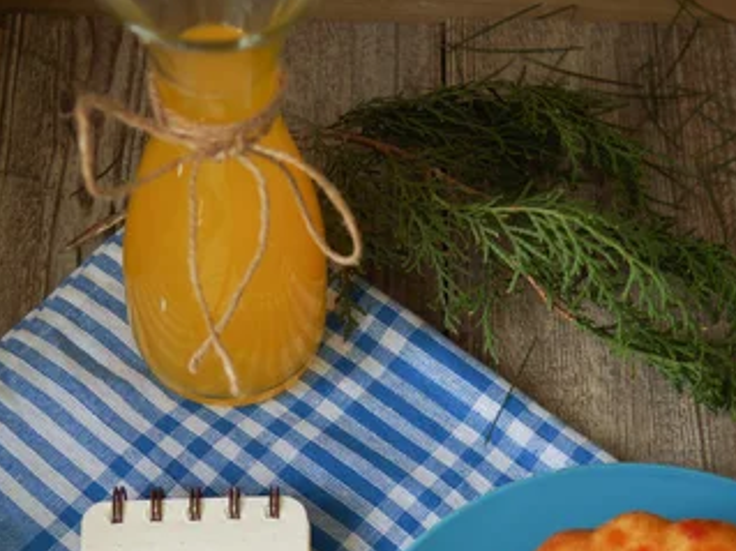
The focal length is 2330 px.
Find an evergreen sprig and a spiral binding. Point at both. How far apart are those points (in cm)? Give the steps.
Evergreen sprig: pixel (550, 227), depth ~ 77.2 cm
Spiral binding: pixel (190, 503), depth ~ 74.7 cm
Difference in the image plane ~ 14.8 cm
Depth difference = 77.2 - 74.7 = 2.5 cm
Total distance = sqrt(difference in the image plane**2 + depth difference**2) = sqrt(14.8**2 + 2.5**2) = 15.0 cm
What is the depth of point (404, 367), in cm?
79.3
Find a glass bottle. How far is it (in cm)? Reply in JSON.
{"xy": [215, 74], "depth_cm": 65.7}
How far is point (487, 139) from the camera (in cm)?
82.1
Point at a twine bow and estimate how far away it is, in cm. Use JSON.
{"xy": [194, 157], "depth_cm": 67.4}
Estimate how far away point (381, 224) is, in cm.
81.0
